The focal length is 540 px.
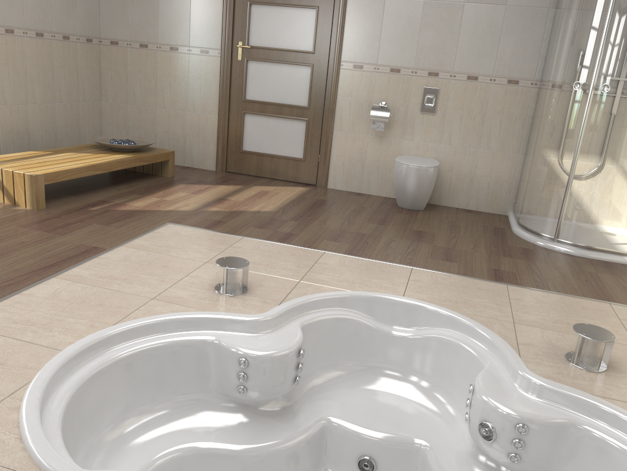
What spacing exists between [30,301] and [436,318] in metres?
1.70

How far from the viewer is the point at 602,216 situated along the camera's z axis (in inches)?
135

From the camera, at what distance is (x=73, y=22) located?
183 inches

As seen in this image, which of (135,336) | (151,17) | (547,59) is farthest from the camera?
(151,17)

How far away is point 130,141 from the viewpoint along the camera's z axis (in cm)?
436

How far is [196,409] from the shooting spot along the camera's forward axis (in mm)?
2168

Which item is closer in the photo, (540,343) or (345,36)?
(540,343)

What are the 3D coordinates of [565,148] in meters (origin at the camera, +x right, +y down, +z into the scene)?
(1.62, -0.56, 3.49)

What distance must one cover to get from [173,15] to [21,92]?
143cm

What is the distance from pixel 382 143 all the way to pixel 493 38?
115 cm

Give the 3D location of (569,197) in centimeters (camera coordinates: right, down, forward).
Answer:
(165, -24, 351)

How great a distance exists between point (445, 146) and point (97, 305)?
3.13 m

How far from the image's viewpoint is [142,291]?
2360 millimetres

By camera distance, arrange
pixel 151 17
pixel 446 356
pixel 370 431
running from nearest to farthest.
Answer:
pixel 370 431 < pixel 446 356 < pixel 151 17

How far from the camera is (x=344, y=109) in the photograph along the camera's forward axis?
4560 millimetres

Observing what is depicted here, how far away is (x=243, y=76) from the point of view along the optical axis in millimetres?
4737

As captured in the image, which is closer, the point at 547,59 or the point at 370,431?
the point at 370,431

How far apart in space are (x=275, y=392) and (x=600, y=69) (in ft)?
8.95

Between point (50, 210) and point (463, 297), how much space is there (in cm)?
251

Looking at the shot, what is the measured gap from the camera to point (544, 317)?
98.4 inches

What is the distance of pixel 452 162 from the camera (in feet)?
14.6

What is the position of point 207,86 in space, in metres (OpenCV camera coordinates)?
(-0.95, -1.33, 4.83)

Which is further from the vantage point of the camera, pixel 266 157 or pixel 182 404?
pixel 266 157
